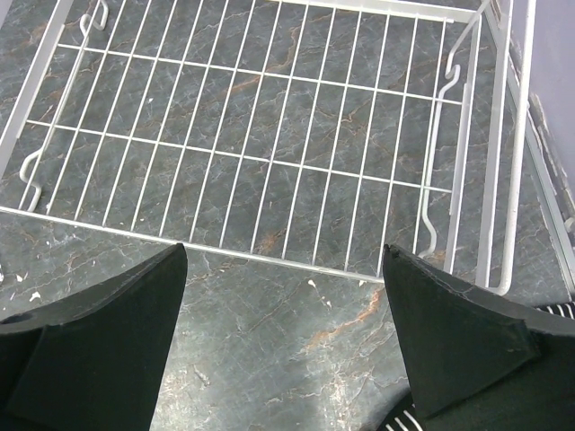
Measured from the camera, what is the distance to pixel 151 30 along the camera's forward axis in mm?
394

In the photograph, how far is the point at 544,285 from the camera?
12.67 inches

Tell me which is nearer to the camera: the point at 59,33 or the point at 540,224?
the point at 540,224

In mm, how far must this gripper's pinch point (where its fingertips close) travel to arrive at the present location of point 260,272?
190

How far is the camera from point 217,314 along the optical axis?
328 mm

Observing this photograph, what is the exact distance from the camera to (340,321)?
1.058 feet

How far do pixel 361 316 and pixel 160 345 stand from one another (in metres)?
0.24

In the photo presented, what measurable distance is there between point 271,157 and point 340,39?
15.6 centimetres

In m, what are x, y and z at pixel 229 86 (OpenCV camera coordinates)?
(-0.062, -0.140, 0.375)

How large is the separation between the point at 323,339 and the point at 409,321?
0.21 m

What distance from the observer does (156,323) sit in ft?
0.38

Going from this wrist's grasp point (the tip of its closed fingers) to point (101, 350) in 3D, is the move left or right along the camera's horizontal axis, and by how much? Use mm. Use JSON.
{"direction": "left", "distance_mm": 42}

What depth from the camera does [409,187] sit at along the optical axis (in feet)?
1.13

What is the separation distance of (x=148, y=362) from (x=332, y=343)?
23.6 centimetres

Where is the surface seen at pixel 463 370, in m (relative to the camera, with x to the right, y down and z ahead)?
(0.042, 0.037, 0.083)

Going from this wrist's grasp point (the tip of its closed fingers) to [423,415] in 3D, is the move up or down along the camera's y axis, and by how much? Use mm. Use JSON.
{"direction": "down", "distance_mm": 45}

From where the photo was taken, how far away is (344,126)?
361mm

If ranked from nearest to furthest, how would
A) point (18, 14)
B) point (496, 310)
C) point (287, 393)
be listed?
1. point (496, 310)
2. point (287, 393)
3. point (18, 14)

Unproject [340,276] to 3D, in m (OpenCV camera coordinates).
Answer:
(0.050, 0.056, 0.330)

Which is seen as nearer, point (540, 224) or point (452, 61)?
point (540, 224)

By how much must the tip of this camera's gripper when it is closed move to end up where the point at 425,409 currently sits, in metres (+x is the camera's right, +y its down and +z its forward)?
(0.044, 0.042, -0.044)

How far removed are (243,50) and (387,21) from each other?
0.531 ft

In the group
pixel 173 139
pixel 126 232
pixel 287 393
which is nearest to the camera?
pixel 287 393

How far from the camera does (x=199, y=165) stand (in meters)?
0.36

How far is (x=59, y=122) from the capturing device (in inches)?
14.75

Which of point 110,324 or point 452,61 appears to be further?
point 452,61

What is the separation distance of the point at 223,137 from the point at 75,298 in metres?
0.29
